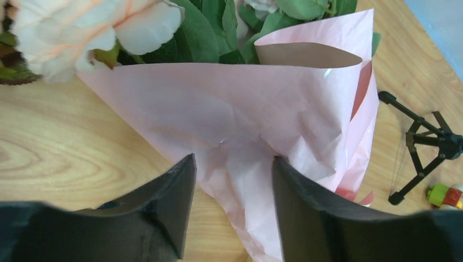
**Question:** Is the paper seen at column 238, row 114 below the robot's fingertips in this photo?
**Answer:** No

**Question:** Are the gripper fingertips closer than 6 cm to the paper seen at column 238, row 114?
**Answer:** Yes

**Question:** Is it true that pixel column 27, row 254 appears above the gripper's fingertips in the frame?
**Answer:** No

